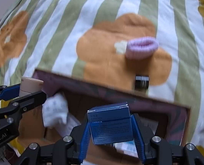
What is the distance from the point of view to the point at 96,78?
0.29m

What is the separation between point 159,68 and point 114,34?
159 mm

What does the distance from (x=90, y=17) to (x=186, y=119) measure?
387 mm

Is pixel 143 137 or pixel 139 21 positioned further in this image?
pixel 139 21

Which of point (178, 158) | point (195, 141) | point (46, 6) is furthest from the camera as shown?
point (46, 6)

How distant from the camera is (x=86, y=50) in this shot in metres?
0.32

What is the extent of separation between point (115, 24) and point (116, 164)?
37.3 centimetres

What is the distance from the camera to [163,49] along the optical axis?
27.1cm

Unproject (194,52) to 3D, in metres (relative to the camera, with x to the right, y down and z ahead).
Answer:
(0.257, -0.089, 0.243)

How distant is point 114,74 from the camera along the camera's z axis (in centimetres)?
27.7

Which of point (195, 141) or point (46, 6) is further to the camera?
point (46, 6)

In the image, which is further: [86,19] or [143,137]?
[86,19]

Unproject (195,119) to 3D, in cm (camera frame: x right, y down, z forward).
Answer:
(21.3, 8.4, 19.4)

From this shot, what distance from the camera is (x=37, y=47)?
36.9 cm

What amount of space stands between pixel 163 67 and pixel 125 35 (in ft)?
0.46

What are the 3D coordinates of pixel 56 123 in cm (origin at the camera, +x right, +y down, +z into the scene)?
(-10.0, 8.9, 23.1)

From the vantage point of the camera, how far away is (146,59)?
27.1 centimetres

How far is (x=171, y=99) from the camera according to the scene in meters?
0.23

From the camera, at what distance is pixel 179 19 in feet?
0.93

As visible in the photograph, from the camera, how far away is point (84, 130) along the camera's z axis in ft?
0.31

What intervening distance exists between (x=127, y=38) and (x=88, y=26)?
133 mm

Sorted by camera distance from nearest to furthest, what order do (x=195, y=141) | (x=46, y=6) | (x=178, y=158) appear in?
(x=178, y=158) < (x=195, y=141) < (x=46, y=6)

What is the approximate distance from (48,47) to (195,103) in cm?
46.5
